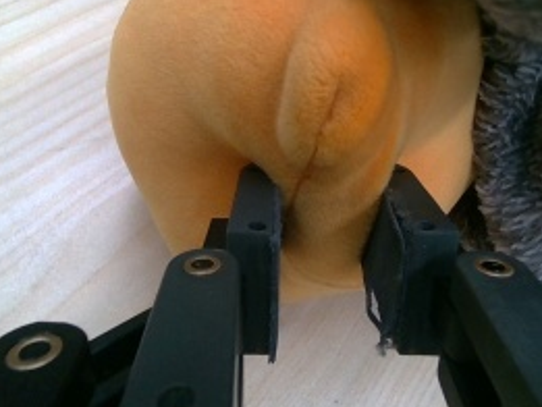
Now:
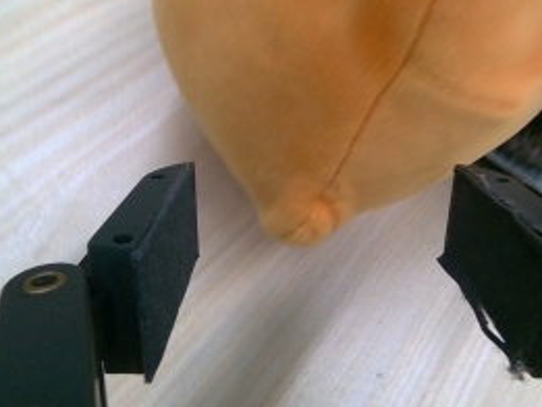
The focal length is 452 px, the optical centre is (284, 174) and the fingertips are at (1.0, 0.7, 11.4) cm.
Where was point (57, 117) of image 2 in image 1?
[55, 163]
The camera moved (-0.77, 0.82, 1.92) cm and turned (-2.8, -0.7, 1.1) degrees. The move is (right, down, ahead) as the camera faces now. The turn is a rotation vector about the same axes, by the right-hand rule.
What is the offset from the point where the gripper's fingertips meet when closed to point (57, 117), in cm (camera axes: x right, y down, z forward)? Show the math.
In image 1: (55, 163)
Lens distortion: small
With the camera's turn undone = (55, 163) rotated by (2.8, 0.7, -1.1) degrees = (61, 145)
Shift in y = 145 − 117 = 28 px
Pixels from centre = 145 − 174 = -29 px
Depth = (focal length × move down − pixels from centre × move ahead) / shift = (452 × 0.82 − (-29) × 1.92) / 28 = (370.64 − (-55.68)) / 28 = 426.32 / 28 = 15.2 cm
Right of the camera = (x − centre x) × depth / focal length = (57 − 284) × 15.2 / 452 = -7.6 cm
Down from the camera = (y − centre y) × depth / focal length = (117 − 174) × 15.2 / 452 = -1.9 cm
From the fingertips = (right, down, depth) − fingertips = (-7.6, -1.9, 15.2) − (1.0, 0.7, 11.4) = (-8.6, -2.6, 3.8) cm
Is that point where the fingertips would close? no
